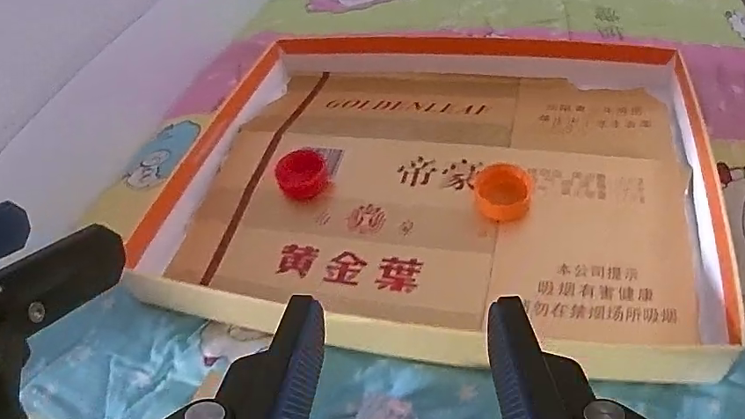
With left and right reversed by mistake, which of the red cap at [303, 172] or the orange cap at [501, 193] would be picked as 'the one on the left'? the orange cap
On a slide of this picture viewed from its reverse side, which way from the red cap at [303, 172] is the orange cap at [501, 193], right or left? left
